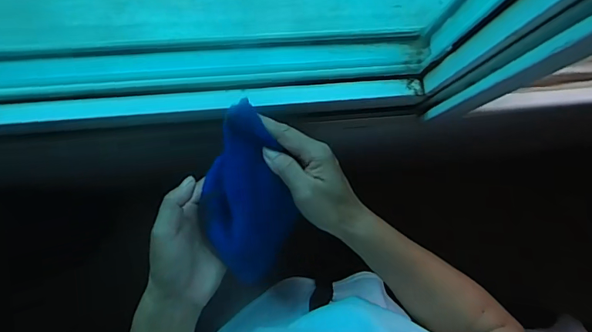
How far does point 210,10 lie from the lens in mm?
545

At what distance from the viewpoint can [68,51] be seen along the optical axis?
523mm

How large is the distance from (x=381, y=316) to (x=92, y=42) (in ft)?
1.463

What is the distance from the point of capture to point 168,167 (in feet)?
2.391

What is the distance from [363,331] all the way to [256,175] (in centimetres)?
16.8

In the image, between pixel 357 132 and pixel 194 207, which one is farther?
pixel 357 132

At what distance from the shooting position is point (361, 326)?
1.265 feet

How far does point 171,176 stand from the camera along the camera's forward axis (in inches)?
28.90

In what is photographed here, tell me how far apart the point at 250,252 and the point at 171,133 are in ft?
1.159

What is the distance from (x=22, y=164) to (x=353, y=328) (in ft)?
1.601

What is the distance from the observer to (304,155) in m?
0.400

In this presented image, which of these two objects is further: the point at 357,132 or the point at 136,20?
the point at 357,132

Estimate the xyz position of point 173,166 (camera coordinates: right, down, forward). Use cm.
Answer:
(-19.9, 0.0, 73.0)

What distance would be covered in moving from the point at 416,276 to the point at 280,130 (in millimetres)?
198

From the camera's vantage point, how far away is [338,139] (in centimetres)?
78.9

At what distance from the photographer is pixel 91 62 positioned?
0.531m

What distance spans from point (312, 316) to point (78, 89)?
0.375 meters

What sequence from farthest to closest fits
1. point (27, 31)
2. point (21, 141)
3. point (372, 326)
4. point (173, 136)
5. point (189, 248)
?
point (173, 136) → point (21, 141) → point (27, 31) → point (189, 248) → point (372, 326)

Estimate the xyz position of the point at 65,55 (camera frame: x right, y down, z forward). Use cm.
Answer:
(-26.5, -12.7, 52.2)

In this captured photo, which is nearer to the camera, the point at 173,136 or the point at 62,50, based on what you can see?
the point at 62,50

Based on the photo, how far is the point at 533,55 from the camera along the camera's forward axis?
0.283 m

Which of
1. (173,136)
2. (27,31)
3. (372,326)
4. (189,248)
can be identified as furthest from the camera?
(173,136)

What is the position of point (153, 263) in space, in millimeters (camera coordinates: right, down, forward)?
(-126, 87, 399)
